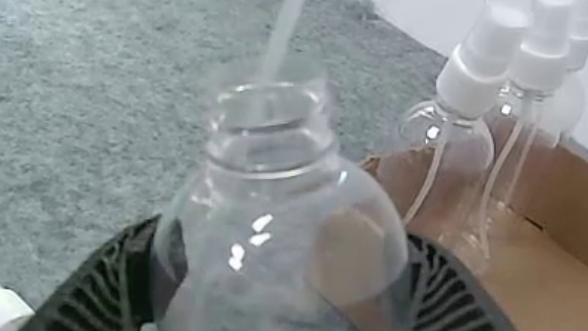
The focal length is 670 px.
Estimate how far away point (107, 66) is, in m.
0.417
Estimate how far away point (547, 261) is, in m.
0.359
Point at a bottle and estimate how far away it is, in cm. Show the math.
Pixel: (282, 270)
Edges: (152, 261), (406, 255)
Apparent size = √((406 − 152)² + (261 − 255)²) = 254 px
Physical size ≈ 4.1 cm
Distance from the camera = focal length × physical size ÷ apparent size = 670 × 4.1 ÷ 254 = 10.8 cm
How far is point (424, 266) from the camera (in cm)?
10.8
